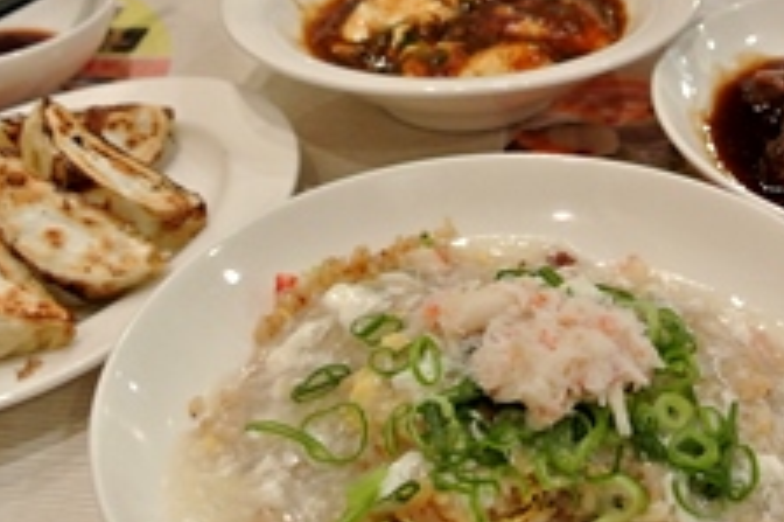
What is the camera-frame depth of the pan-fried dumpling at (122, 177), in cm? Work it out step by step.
Opposite edges: (38, 111), (206, 222)
True size across the line of sight: about 6.7 cm
Size in pixels = sqrt((206 - 38)^2 + (222 - 111)^2) = 201 px
Focal length: about 1050 px
Depth = focal length * true size / size in pixels = 1050 * 6.7 / 201 = 35.0 cm
